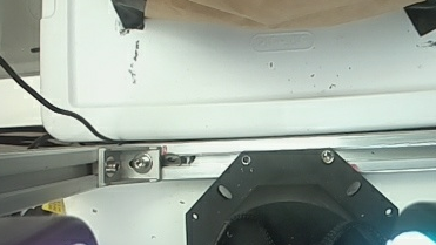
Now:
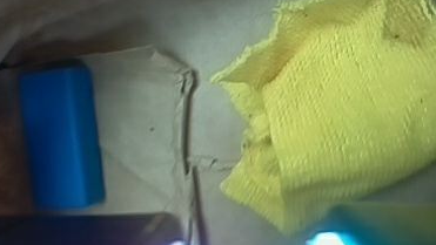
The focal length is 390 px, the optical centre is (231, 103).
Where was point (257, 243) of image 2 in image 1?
out of view
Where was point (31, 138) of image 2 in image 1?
out of view
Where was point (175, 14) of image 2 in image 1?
out of view
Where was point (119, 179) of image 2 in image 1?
out of view
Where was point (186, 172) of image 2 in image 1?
out of view
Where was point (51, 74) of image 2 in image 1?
out of view
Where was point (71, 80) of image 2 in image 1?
out of view
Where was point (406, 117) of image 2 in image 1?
out of view
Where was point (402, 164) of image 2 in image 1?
out of view
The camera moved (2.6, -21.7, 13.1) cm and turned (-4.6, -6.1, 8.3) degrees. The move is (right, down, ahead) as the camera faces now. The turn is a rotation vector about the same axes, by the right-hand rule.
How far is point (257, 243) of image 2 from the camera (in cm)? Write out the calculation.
In image 1: out of view, so can't triangulate
Estimated depth ≈ 16.3 cm
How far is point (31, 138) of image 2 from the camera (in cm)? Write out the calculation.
In image 1: out of view, so can't triangulate
Estimated depth ≈ 17.1 cm
